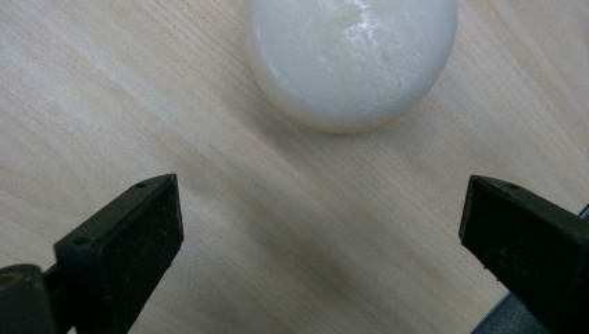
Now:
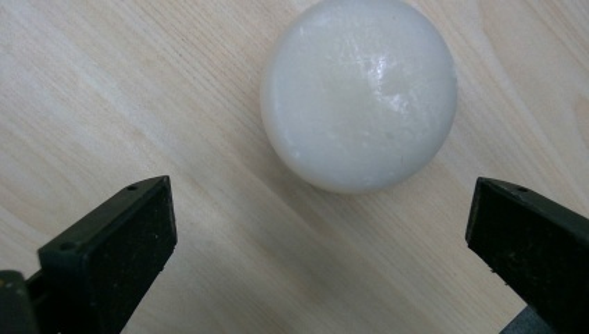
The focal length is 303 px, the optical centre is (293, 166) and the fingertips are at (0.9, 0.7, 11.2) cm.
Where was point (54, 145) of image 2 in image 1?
[30, 107]
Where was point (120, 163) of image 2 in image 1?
[102, 122]
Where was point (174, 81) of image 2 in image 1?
[153, 31]
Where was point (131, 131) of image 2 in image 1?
[111, 88]
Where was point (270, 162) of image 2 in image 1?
[260, 112]
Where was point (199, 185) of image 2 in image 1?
[188, 142]
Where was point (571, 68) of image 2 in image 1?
out of view
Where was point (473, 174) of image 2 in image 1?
[478, 115]
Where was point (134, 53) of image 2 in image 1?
[107, 3]
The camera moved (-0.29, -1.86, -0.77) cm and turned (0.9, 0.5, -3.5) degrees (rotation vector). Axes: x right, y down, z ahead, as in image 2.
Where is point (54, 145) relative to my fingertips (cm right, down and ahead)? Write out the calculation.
Match in image 1: (30, 107)
Lens distortion: small
Corrected for the turn = (30, 107) rotated by (-0.9, -0.5, 3.5) degrees = (30, 95)
Shift in y = 95 - 145 = -50 px
Pixels from centre = 95 - 166 = -71 px
Depth = (focal length * move down - pixels from centre * move ahead) / shift = (303 * (-1.86) - (-71) * (-0.77)) / (-50) = (-563.58 - 54.67) / (-50) = -618.25 / (-50) = 12.4 cm
Right of the camera = (x - centre x) * depth / focal length = (54 - 293) * 12.4 / 303 = -9.8 cm
Down from the camera = (y - centre y) * depth / focal length = (145 - 166) * 12.4 / 303 = -0.9 cm
Offset = (right, down, depth) - fingertips = (-9.8, -0.9, 12.4) - (0.9, 0.7, 11.2) = (-10.7, -1.6, 1.2) cm
Between the fingers? no
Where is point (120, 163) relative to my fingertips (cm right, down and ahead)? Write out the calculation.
Match in image 1: (102, 122)
Lens distortion: small
Corrected for the turn = (102, 122) rotated by (-0.9, -0.5, 3.5) degrees = (102, 115)
Shift in y = 115 - 163 = -48 px
Pixels from centre = 115 - 166 = -51 px
Depth = (focal length * move down - pixels from centre * move ahead) / shift = (303 * (-1.86) - (-51) * (-0.77)) / (-48) = (-563.58 - 39.27) / (-48) = -602.85 / (-48) = 12.6 cm
Right of the camera = (x - centre x) * depth / focal length = (120 - 293) * 12.6 / 303 = -7.2 cm
Down from the camera = (y - centre y) * depth / focal length = (163 - 166) * 12.6 / 303 = -0.1 cm
Offset = (right, down, depth) - fingertips = (-7.2, -0.1, 12.6) - (0.9, 0.7, 11.2) = (-8.1, -0.8, 1.4) cm
Between the fingers? no
